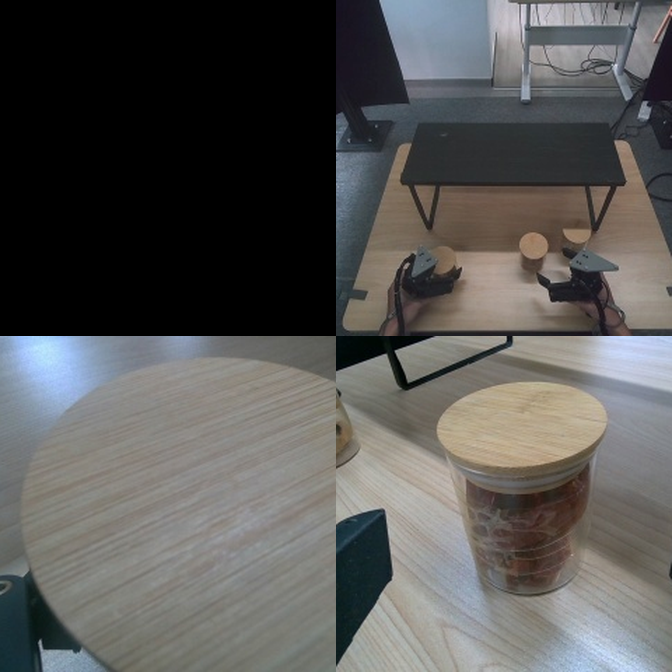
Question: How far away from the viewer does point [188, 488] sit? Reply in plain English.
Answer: 0.053 m, roughly.

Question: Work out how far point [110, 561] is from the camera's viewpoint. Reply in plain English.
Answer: Roughly 0.045 m from the viewpoint.

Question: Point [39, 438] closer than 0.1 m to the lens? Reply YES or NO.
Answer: NO

